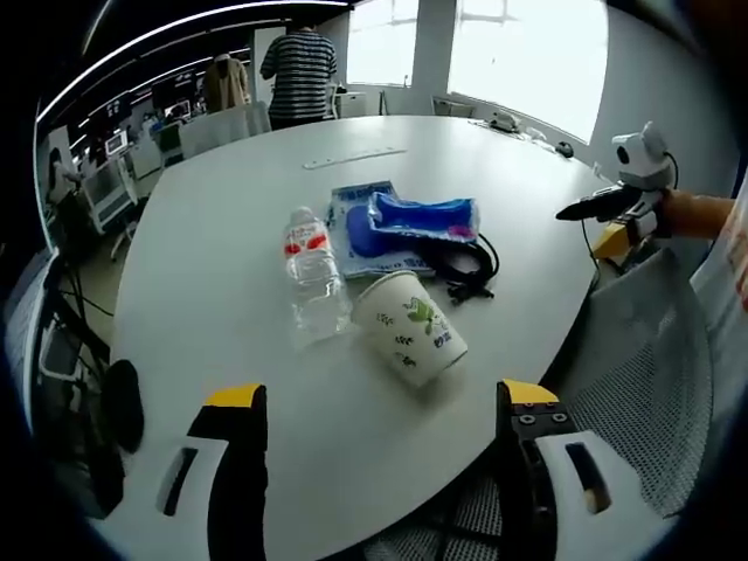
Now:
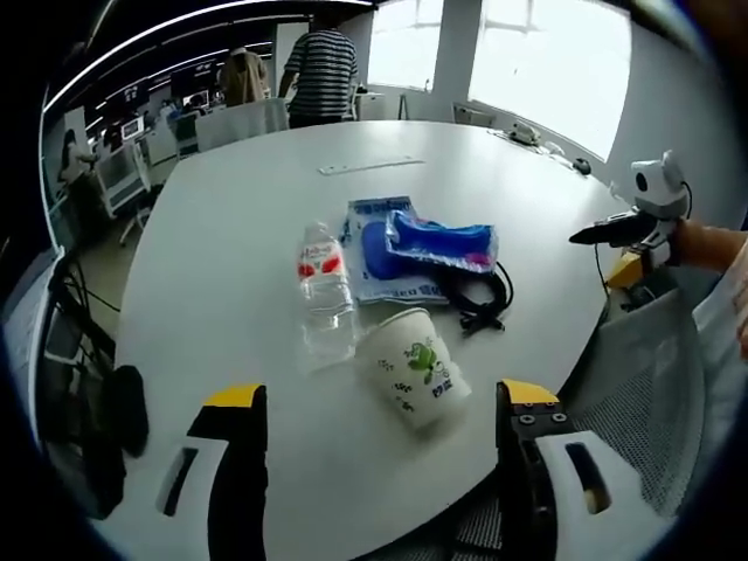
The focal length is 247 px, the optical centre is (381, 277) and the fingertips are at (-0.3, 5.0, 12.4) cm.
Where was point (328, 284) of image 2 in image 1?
[314, 258]
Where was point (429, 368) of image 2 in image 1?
[428, 320]
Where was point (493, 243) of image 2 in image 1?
[475, 216]
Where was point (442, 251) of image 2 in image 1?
[424, 226]
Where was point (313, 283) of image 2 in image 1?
[300, 259]
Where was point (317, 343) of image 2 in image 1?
[308, 317]
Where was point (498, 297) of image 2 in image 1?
[484, 266]
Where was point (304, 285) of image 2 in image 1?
[291, 264]
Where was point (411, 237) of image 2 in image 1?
[394, 215]
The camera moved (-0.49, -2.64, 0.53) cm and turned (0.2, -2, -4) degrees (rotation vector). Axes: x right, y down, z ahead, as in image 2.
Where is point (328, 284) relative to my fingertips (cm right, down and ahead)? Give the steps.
Match in image 1: (314, 258)
Lens distortion: small
Corrected for the turn = (314, 258) rotated by (-0.2, 2, 4) degrees = (325, 255)
Shift in y = 255 - 284 = -29 px
Pixels from centre = 255 - 277 = -22 px
Depth = (focal length * move down - pixels from centre * move ahead) / shift = (247 * (-2.64) - (-22) * 0.53) / (-29) = (-652.08 - (-11.66)) / (-29) = -640.42 / (-29) = 22.1 cm
Right of the camera = (x - centre x) * depth / focal length = (328 - 381) * 22.1 / 247 = -4.7 cm
Down from the camera = (y - centre y) * depth / focal length = (284 - 277) * 22.1 / 247 = 0.6 cm
From the fingertips = (right, down, depth) - fingertips = (-4.7, 0.6, 22.1) - (-0.3, 5.0, 12.4) = (-4.4, -4.4, 9.7) cm
Would closing now pinch that exact spot? no
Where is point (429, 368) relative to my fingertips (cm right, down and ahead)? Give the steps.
Match in image 1: (428, 320)
Lens distortion: too large to triangulate
Estimated depth: about 16.4 cm
Right of the camera: about 3.4 cm
Down from the camera: about 6.5 cm
From the fingertips = (right, down, depth) - fingertips = (3.4, 6.5, 16.4) - (-0.3, 5.0, 12.4) = (3.7, 1.5, 4.0) cm
Would closing now pinch that exact spot? no
